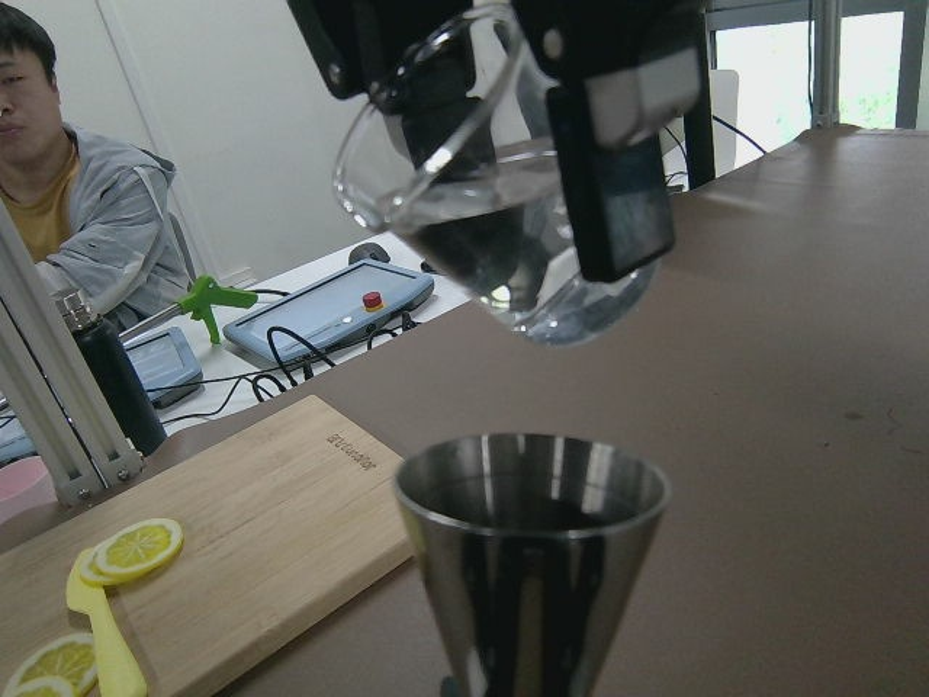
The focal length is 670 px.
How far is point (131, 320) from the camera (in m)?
1.196
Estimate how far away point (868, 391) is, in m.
0.504
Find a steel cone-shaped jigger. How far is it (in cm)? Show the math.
Pixel: (511, 606)
Endpoints: (420, 565), (639, 565)
Size in the image = 639 - 420 = 219 px
Actual size ≈ 3.6 cm
Depth = focal length * actual size / size in the image = 670 * 3.6 / 219 = 11.0 cm
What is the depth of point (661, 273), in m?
0.764
